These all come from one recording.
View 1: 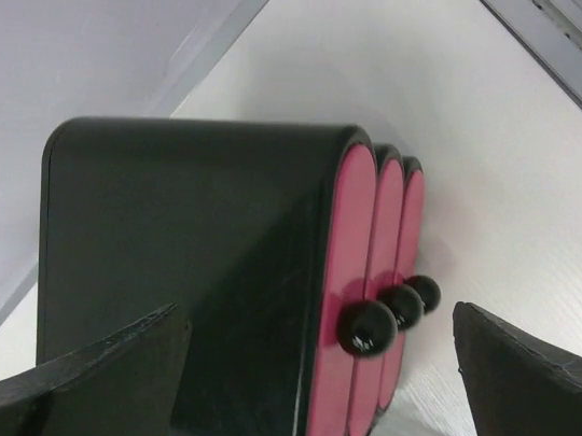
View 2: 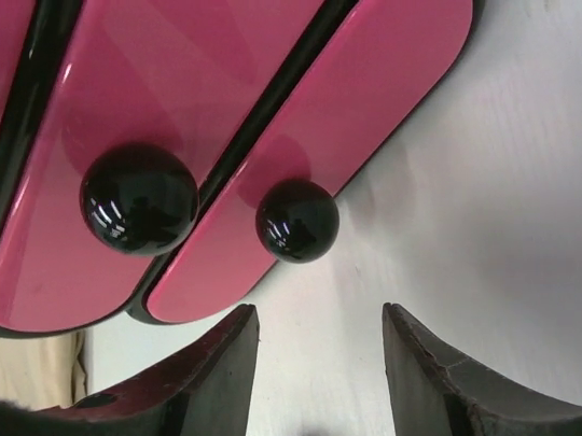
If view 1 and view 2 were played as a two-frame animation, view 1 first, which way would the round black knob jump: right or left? Left
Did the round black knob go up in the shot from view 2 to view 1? No
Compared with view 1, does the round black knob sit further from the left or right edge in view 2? Right
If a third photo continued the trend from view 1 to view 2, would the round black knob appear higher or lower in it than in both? Higher
